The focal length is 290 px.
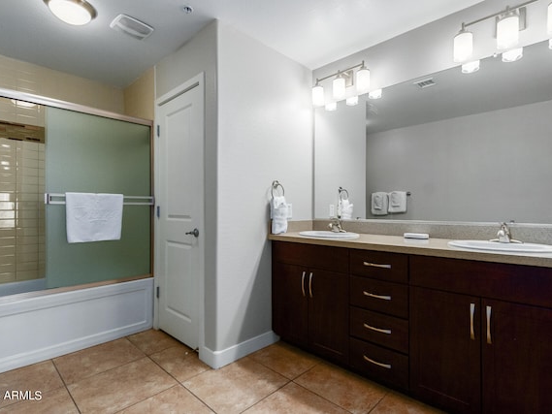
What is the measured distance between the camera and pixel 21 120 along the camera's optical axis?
2.68 metres

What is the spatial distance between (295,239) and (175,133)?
4.39 feet

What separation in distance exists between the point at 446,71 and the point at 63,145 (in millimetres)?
2832

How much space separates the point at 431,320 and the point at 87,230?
2.42 meters

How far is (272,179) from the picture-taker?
231 centimetres

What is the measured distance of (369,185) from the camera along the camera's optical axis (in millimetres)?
2319

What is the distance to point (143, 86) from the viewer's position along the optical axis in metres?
2.92

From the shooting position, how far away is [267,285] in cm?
229

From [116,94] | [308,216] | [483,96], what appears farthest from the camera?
[116,94]

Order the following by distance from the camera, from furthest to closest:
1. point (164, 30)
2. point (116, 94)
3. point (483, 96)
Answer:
point (116, 94) → point (164, 30) → point (483, 96)

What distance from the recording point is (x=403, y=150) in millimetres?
2139

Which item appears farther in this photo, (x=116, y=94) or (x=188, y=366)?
(x=116, y=94)

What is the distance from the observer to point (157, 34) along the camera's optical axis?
85.6 inches

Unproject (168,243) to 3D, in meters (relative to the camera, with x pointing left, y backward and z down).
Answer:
(0.92, -2.52, 0.32)

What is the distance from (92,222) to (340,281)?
1931mm

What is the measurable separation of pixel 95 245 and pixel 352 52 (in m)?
2.64

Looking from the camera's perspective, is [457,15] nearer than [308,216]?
Yes

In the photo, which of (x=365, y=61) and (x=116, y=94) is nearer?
(x=365, y=61)

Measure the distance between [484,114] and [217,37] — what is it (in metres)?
1.80

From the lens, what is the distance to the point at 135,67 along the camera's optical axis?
2.74 m

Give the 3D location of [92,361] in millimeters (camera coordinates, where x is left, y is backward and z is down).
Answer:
(1282, -2071, 1082)

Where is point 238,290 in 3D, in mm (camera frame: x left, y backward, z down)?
(269, -2085, 598)

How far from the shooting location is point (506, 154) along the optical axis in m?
1.69
